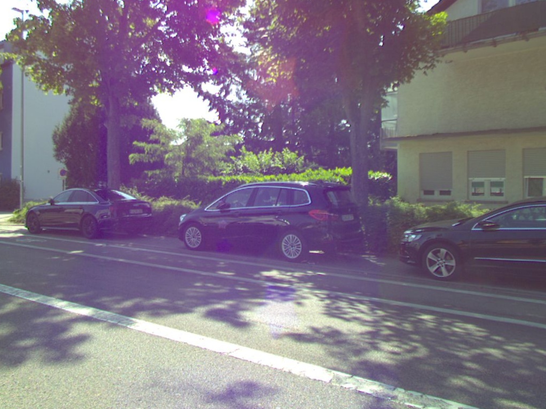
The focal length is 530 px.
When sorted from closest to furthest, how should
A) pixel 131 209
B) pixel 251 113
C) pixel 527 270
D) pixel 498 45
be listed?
1. pixel 527 270
2. pixel 131 209
3. pixel 498 45
4. pixel 251 113

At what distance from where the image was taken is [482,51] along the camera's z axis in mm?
18339

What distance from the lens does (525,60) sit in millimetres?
18125

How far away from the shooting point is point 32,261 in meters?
9.79

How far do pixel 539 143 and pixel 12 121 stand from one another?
29.5 m

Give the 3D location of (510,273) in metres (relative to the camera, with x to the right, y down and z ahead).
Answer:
(3.58, 1.00, 8.66)

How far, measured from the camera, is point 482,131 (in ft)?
58.5

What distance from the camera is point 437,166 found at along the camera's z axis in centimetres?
2033

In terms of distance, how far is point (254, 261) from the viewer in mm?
11246

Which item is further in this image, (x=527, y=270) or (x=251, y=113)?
(x=251, y=113)

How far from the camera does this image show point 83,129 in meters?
24.4

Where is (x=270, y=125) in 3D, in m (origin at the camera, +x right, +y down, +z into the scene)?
(-0.22, -5.28, 36.21)

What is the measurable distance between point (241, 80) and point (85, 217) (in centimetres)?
2308

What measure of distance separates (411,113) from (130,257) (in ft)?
44.6

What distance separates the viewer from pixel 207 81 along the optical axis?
1993cm

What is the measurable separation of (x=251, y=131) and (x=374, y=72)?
2712 cm

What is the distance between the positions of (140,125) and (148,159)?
332cm

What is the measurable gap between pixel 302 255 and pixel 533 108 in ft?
37.0

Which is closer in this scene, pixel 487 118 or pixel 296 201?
pixel 296 201

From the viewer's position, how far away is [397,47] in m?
12.6

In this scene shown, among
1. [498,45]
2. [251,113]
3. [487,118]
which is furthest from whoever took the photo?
[251,113]

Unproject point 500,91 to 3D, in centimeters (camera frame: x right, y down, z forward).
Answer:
(757, -373, 1866)

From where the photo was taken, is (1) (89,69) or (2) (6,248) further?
(1) (89,69)
